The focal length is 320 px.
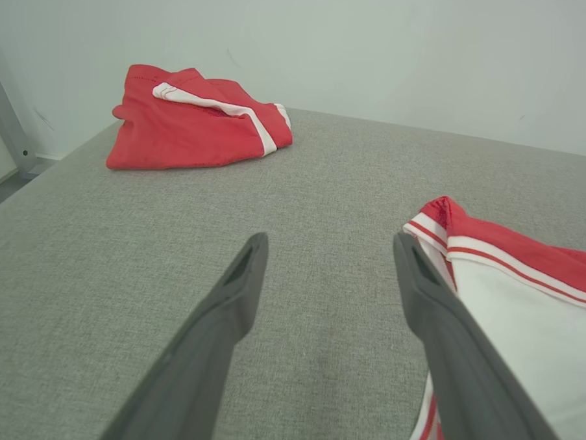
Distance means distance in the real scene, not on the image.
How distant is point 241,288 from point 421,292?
45mm

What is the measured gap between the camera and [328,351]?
0.603 feet

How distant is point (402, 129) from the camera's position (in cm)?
41.5

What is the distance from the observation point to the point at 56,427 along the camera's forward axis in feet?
0.534

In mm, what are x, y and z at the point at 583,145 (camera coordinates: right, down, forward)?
(589, -151, 568)

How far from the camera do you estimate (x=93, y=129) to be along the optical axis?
738 millimetres

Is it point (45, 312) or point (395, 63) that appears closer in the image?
point (45, 312)

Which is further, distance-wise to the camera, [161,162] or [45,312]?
[161,162]

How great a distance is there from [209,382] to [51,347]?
17.0 centimetres

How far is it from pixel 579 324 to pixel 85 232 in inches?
13.74

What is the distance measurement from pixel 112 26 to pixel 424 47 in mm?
568

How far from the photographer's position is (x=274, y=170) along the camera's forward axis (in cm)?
30.3

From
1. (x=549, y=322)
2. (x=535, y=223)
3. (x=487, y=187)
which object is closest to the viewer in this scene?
(x=549, y=322)

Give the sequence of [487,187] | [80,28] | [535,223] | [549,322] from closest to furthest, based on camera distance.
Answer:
[549,322]
[535,223]
[487,187]
[80,28]

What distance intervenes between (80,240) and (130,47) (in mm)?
525

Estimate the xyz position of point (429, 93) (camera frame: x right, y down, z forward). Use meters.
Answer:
(0.257, -0.239, 0.563)

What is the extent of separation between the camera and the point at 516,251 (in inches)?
8.80

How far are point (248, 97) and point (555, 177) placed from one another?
0.374 meters

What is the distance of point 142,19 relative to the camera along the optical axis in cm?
57.7

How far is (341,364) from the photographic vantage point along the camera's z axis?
7.06 inches

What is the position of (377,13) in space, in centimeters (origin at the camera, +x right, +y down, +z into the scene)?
(14.0, -34.6, 50.2)

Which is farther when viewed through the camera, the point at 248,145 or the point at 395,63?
the point at 395,63

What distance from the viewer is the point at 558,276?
0.207 meters
